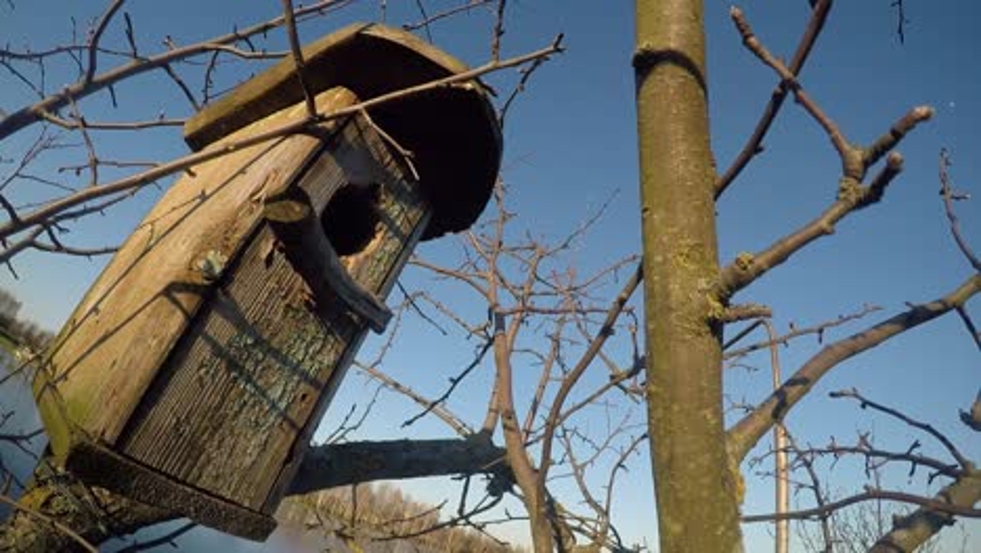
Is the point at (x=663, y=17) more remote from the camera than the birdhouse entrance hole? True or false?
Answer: false
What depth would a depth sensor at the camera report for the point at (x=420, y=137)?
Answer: 49.9 cm
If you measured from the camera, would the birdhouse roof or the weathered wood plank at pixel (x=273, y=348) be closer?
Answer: the weathered wood plank
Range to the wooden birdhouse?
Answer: 40.2 cm
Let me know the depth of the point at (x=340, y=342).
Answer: 43.2 cm
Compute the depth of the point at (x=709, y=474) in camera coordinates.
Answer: 22.7 cm
